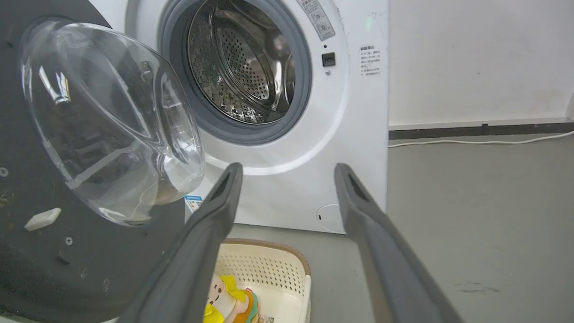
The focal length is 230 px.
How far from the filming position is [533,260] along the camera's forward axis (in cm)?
50.3

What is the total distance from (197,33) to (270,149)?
326mm

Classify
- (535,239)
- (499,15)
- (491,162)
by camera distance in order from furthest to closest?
(491,162) > (499,15) > (535,239)

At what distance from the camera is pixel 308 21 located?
1.230ft

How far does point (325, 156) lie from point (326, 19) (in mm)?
253

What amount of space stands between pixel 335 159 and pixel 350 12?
26.7 centimetres

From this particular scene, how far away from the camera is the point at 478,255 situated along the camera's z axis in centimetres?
54.4

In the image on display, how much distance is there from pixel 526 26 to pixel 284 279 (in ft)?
3.346

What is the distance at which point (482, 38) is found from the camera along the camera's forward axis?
71.9 cm

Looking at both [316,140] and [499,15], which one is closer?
[316,140]

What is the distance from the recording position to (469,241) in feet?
1.891

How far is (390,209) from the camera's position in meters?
0.711

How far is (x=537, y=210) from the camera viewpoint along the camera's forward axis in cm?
59.7

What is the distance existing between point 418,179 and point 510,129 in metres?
0.429

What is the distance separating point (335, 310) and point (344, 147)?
363mm

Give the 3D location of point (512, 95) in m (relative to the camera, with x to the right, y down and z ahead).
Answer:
(0.788, -0.231, 0.786)

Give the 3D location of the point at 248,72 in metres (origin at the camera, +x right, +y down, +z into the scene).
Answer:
(-0.140, -0.322, 0.826)

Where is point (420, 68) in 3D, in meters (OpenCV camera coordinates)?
(0.477, -0.332, 0.821)

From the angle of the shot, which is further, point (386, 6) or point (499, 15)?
point (499, 15)

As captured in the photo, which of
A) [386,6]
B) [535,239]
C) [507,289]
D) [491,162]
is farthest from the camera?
[491,162]

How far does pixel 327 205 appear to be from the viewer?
0.584 meters

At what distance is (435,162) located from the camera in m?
0.838
